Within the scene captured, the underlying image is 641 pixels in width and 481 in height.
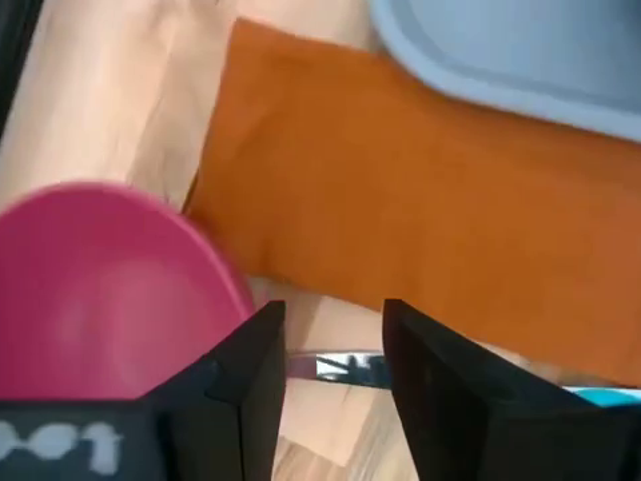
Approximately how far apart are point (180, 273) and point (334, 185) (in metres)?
0.093

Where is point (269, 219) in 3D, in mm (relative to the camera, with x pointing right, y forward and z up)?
(-27, 227, 11)

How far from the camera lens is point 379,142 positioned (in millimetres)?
219

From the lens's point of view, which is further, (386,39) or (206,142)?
(206,142)

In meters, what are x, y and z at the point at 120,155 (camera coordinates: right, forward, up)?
(-0.115, 0.244, 0.049)

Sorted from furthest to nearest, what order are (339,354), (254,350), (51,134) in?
(51,134), (339,354), (254,350)

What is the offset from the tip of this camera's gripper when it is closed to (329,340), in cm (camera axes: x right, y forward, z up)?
(0.0, 11.7, -3.2)

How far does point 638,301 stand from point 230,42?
0.753 ft

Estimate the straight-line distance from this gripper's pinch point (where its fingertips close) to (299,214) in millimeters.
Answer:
122

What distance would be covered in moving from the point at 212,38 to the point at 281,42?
0.144ft

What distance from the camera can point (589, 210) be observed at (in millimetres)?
206

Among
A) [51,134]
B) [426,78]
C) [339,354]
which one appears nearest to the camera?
[426,78]

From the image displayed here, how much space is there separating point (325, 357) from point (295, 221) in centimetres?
7.3

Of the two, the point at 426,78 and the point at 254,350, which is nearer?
the point at 254,350

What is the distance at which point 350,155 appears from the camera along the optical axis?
221mm

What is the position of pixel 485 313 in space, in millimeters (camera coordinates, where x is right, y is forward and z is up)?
(80, 214, -35)

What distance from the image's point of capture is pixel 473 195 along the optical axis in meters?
0.212

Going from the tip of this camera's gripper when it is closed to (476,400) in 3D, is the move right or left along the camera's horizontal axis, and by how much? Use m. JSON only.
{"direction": "right", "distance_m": 0.018}

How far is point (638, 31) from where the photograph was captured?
199mm

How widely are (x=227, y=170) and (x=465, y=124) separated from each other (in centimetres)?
12.1

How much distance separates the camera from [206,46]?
0.235m

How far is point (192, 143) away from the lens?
0.237m

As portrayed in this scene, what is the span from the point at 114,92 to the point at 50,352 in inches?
5.86

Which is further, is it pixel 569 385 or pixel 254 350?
pixel 569 385

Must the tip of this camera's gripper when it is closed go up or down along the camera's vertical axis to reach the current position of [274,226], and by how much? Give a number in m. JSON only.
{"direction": "up", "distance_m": 0.028}

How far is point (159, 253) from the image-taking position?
22.1cm

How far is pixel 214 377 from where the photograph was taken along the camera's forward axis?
6.6 centimetres
